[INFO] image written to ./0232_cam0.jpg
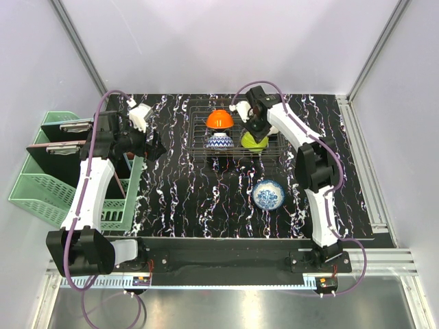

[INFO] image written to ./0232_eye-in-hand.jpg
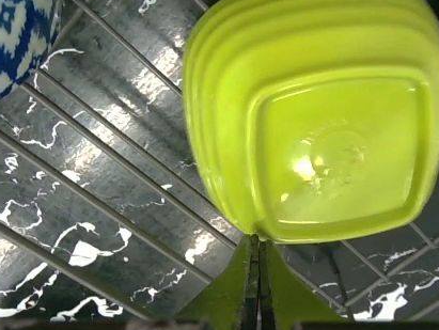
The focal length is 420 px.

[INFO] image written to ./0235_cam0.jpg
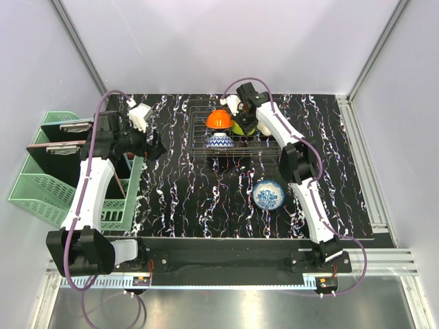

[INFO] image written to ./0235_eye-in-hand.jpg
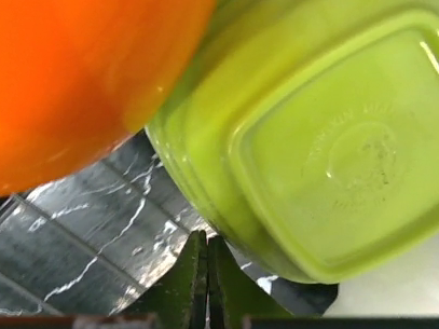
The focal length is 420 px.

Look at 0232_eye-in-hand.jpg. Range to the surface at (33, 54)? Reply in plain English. The distance between the lens and the surface at (33, 54) is 128 mm.
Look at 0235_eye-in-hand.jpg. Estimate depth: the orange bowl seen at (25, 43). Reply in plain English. The camera sees the orange bowl seen at (25, 43) at a depth of 61 mm.
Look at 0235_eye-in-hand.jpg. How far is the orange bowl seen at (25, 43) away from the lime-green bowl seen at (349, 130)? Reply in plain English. As the crow flies, the orange bowl seen at (25, 43) to the lime-green bowl seen at (349, 130) is 75 mm.
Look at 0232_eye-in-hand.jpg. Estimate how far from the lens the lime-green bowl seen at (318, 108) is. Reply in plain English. The lime-green bowl seen at (318, 108) sits 129 mm from the camera.
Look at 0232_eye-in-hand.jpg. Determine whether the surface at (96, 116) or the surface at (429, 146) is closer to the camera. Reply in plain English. Of the surface at (96, 116) and the surface at (429, 146), the one in front from the camera's view is the surface at (429, 146).
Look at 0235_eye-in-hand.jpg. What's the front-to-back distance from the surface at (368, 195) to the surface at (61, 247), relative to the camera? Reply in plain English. The additional distance from the camera to the surface at (61, 247), beyond the surface at (368, 195), is 66 mm.
